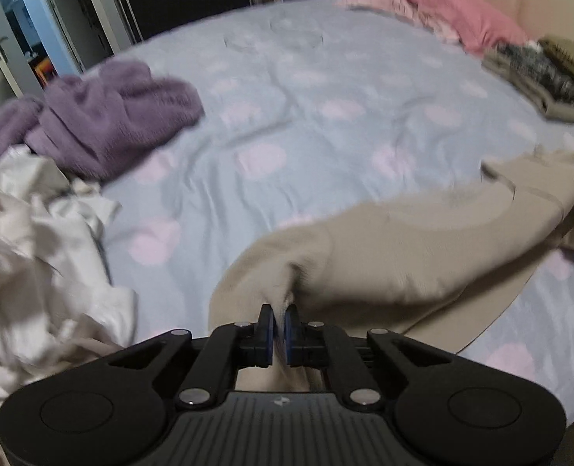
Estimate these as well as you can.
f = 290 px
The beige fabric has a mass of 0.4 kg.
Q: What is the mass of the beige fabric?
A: 0.4 kg
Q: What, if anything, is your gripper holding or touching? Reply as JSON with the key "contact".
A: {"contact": "beige fabric"}
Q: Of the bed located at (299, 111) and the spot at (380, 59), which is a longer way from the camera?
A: Probably the spot at (380, 59).
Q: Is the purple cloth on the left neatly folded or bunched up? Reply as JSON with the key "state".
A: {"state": "bunched up"}
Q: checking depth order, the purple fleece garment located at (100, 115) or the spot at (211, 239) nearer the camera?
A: Looks like the spot at (211, 239).
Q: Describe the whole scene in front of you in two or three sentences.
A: A beige piece of fabric or clothing lies across a pale surface patterned with pinkish dots, with a black gripper at the bottom of the view. On the left are a bunched-up purple cloth and some crumpled white fabric. More cloth, including something pink and something dark grey, is at the top right.
